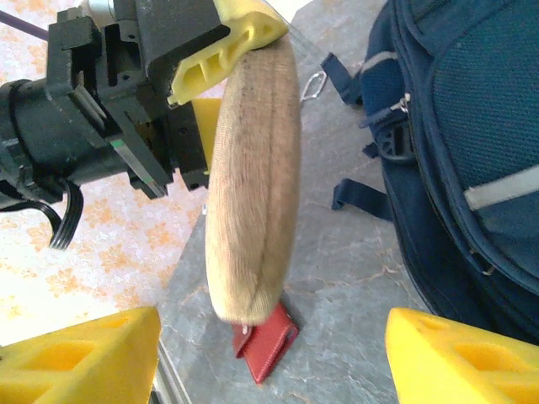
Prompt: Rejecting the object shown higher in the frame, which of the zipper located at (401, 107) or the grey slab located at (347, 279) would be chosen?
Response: the grey slab

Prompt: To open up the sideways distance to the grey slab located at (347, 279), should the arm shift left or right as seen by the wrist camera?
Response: left

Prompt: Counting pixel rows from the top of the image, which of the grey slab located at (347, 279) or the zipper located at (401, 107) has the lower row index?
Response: the zipper

